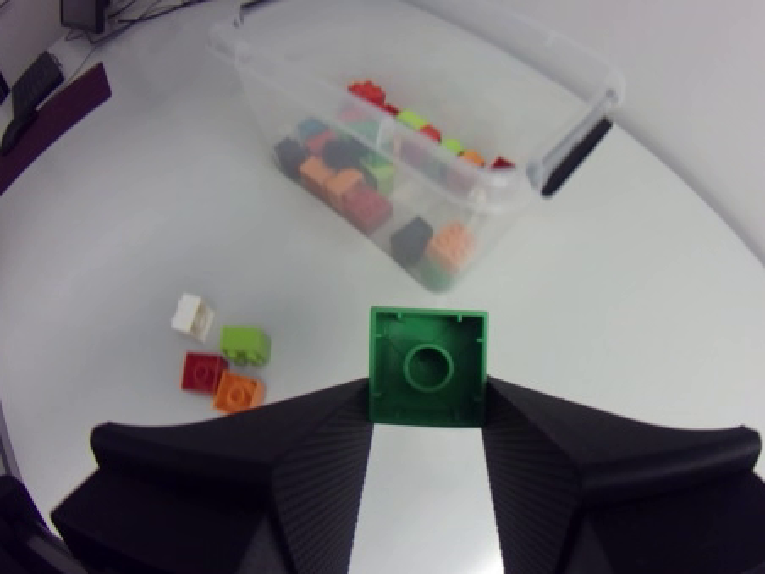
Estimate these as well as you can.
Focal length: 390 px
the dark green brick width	3.0 cm
